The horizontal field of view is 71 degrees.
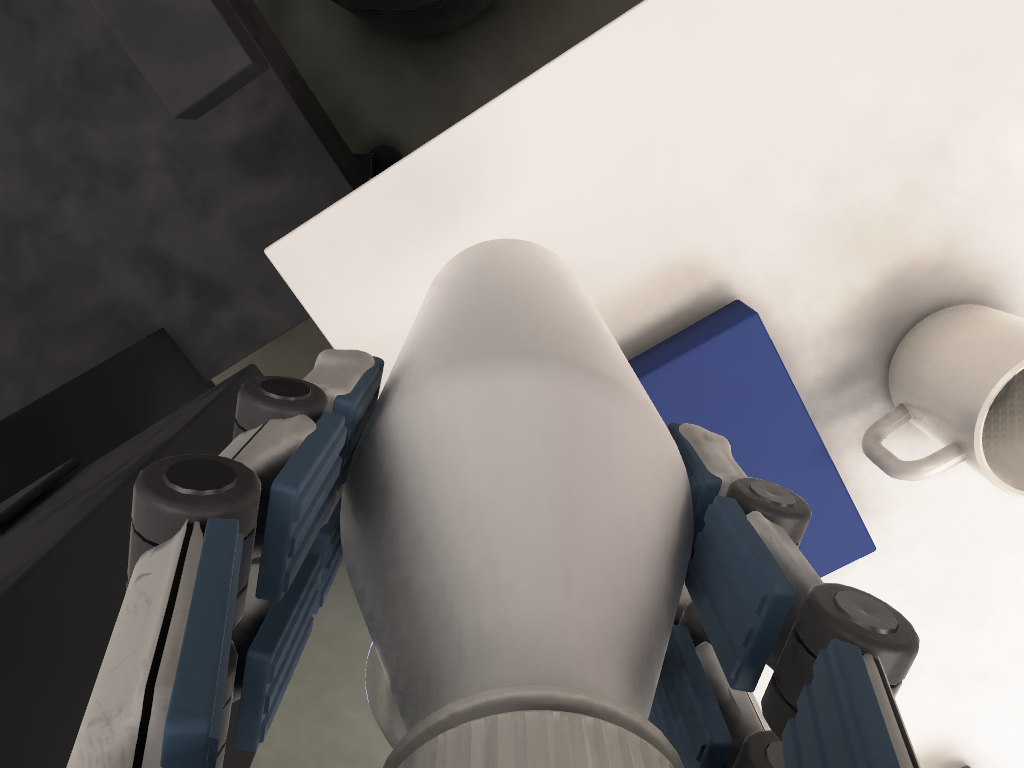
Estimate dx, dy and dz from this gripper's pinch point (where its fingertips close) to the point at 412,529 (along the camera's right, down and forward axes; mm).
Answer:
(-13, -7, -40)

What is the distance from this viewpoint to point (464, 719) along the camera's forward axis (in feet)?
0.246

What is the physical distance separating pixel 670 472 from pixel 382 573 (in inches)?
2.07

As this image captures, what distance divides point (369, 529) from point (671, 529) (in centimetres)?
5.0

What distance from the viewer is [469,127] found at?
0.396 meters

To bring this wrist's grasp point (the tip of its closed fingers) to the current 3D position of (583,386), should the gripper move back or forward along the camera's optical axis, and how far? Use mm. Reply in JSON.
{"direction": "back", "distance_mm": 21}

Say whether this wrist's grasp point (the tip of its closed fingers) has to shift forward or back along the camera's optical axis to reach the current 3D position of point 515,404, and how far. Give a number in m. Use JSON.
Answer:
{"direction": "back", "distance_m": 0.028}

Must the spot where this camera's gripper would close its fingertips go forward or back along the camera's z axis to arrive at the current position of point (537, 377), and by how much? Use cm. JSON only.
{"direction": "back", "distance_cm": 2.2}

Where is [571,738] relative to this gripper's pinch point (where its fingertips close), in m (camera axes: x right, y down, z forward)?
(0.007, 0.005, -0.078)

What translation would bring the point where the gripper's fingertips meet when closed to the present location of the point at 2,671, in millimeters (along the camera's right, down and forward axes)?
(-118, 38, 21)

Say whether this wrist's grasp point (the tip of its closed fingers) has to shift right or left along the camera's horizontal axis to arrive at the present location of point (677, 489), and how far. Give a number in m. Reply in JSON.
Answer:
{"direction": "right", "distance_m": 0.031}

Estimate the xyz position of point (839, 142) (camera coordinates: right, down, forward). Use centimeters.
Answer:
(18.3, -13.5, 40.1)

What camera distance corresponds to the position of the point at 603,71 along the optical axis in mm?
387

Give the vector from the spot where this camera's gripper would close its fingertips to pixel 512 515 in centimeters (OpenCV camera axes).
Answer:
(0.2, -1.0, -4.5)

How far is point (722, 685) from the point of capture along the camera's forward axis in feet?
0.403

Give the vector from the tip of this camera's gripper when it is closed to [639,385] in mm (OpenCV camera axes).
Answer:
(29, -29, 5)

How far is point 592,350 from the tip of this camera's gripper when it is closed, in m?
0.040

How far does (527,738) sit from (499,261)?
18.0 centimetres

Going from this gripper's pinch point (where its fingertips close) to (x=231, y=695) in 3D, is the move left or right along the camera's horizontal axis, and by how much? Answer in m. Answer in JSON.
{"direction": "left", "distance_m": 0.039}

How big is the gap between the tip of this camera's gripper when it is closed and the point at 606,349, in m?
0.044
